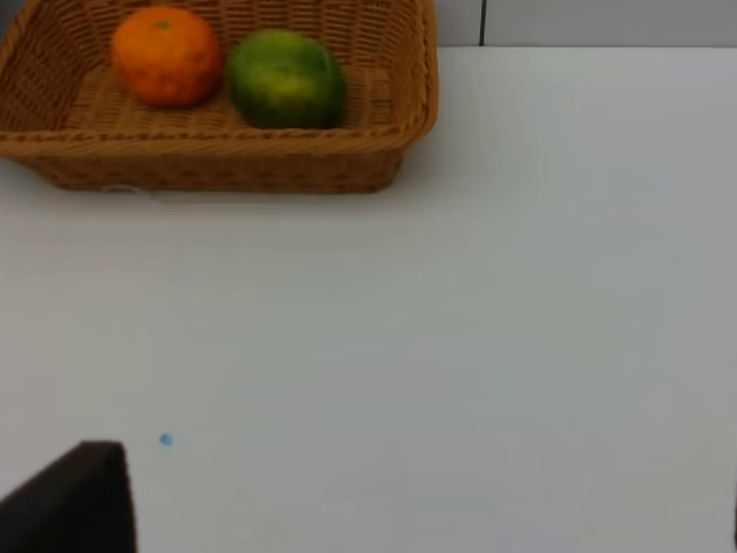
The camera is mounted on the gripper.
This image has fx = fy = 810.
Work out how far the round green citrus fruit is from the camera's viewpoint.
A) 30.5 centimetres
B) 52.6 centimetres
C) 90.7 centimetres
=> B
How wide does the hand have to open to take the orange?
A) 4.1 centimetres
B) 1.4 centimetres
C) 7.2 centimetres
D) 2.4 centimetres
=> C
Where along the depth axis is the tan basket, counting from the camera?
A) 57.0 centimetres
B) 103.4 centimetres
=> A
